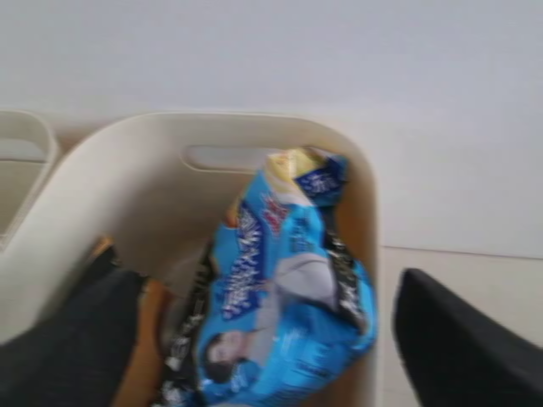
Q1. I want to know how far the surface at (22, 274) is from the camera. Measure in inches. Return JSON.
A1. {"result_in": 9}

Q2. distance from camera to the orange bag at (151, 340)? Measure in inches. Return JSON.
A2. {"result_in": 9}

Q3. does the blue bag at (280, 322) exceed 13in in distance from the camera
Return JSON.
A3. {"result": false}

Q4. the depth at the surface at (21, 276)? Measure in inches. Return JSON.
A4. {"result_in": 9}

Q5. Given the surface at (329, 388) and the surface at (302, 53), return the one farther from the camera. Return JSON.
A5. {"result": "surface at (302, 53)"}

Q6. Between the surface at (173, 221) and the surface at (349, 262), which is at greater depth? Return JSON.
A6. {"result": "surface at (173, 221)"}

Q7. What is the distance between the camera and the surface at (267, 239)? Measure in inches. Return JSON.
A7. {"result_in": 8}

